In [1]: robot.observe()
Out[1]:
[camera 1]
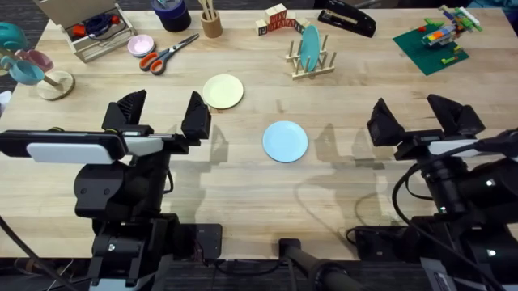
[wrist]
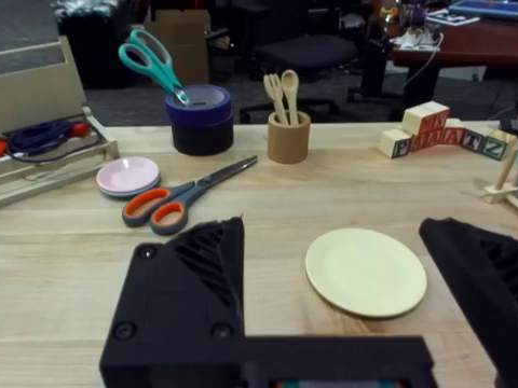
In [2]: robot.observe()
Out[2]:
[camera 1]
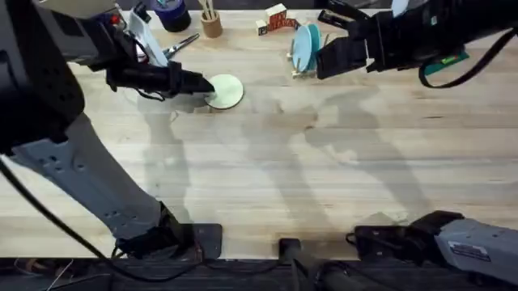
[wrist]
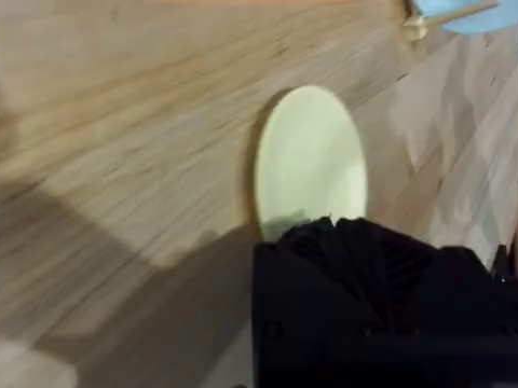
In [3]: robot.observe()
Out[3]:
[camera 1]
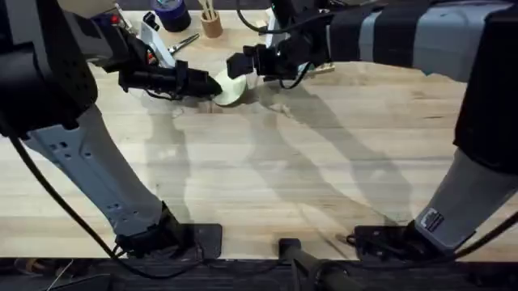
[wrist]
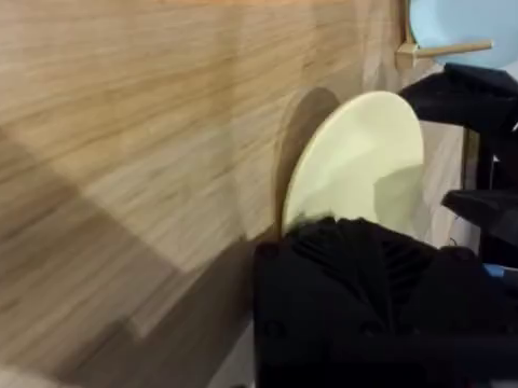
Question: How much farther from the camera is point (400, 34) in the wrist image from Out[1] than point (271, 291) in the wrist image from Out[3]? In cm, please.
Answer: 129.0 cm

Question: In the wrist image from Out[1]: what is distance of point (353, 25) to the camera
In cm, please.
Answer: 244.8 cm

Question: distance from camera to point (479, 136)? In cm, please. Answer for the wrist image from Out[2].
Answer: 58.4 cm

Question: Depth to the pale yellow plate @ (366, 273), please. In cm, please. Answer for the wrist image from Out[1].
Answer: 39.0 cm

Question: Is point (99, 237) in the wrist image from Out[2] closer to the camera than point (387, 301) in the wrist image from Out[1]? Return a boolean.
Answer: True

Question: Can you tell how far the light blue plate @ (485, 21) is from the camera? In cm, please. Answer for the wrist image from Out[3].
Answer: 32.9 cm

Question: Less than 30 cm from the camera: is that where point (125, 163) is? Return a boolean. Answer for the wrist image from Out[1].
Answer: False

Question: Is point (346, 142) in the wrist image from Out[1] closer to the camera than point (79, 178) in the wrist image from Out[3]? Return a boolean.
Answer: False

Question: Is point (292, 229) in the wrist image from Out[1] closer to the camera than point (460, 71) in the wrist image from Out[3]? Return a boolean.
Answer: False

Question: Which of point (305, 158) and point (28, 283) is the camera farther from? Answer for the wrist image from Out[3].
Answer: Point (305, 158)

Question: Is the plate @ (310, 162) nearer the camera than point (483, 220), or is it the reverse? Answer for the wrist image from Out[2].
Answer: The plate @ (310, 162)

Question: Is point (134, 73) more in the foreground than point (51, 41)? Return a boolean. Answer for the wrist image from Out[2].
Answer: False

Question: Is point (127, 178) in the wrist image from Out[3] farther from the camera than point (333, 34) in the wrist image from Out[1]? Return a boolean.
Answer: False

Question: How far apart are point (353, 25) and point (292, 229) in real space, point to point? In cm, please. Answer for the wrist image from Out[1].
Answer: 233.5 cm

